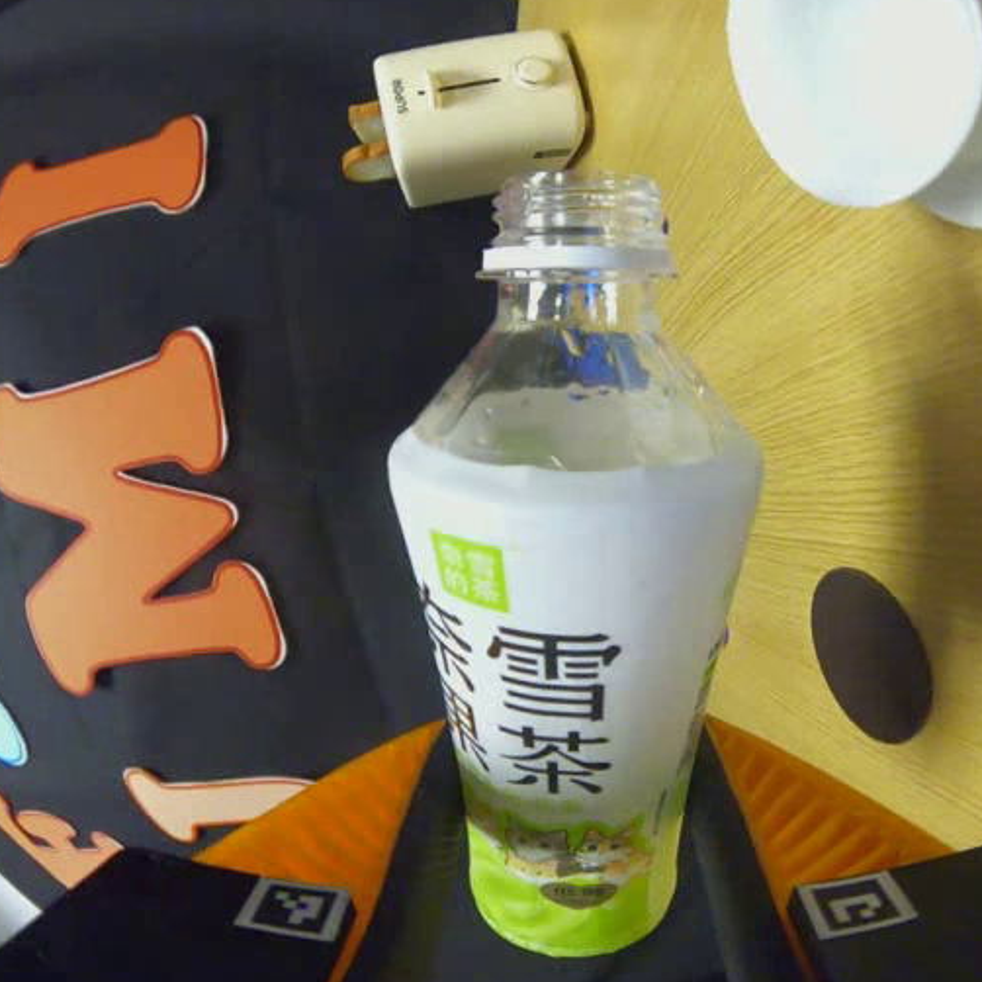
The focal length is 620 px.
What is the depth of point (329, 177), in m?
0.532
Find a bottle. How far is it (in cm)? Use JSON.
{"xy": [572, 468], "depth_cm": 7.8}
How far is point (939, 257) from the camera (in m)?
0.157
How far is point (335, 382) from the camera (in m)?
0.550
